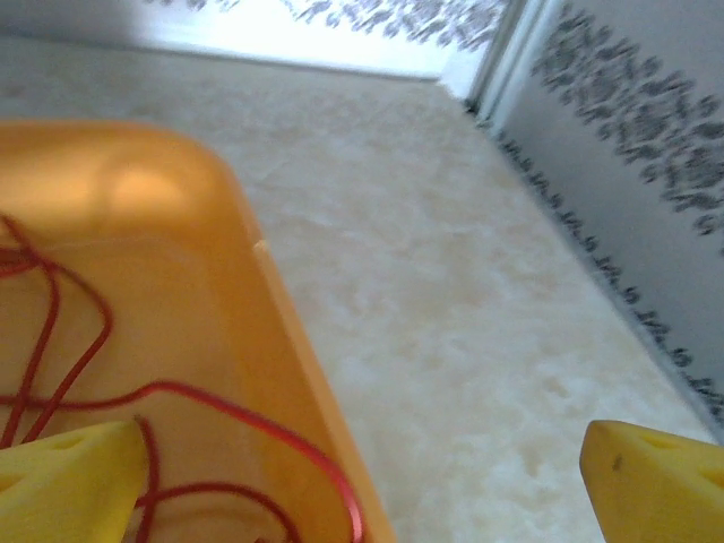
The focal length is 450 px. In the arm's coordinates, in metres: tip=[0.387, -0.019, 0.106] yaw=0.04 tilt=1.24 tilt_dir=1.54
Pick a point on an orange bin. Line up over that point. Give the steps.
Orange bin: pixel (137, 208)
Going straight down, the gripper lands at: (340, 494)
Gap right in the picture ~ -0.096 m
Gap up in the picture ~ 0.129 m
Picture right, in the arm's axes = (cos(yaw), sin(yaw)) = (cos(0.04), sin(0.04)) = (0.999, 0.040)
Picture up, in the arm's axes = (-sin(yaw), cos(yaw)) = (-0.040, 0.999)
Move = gap right * picture right + gap up * picture up = -0.096 * (0.999, 0.040) + 0.129 * (-0.040, 0.999) = (-0.101, 0.125) m
Goal = tip + move = (0.387, -0.019) + (-0.101, 0.125) = (0.286, 0.106) m
Length of the move = sqrt((-0.101)**2 + 0.125**2) = 0.161 m
Lined up before moving (within 0.02 m)? 0.161 >= 0.02, so no
